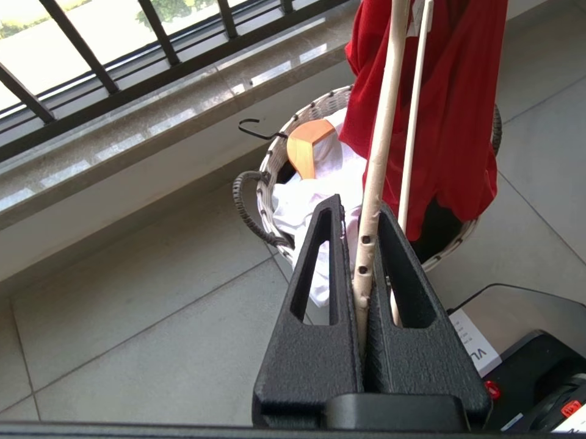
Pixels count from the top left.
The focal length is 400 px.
Say the depth of the surface at (69, 330). Round it.
Roughly 38in.
Distance, the surface at (69, 330) to the surface at (177, 235)? Round it.
Roughly 13in.
Depth of the surface at (481, 283) from the viewer? Round it.
Roughly 35in.
Quick one: depth of the surface at (143, 339)? Round it.
Roughly 37in.
Could you tell me how far apart the surface at (143, 339) and the surface at (522, 319) really are? Round it.
Roughly 31in.
Find the depth of the surface at (514, 127). Round it.
Roughly 40in.
Depth to the surface at (177, 235), please. Round it.
Roughly 40in.
Quick one: depth of the surface at (522, 319)? Round it.
Roughly 24in.
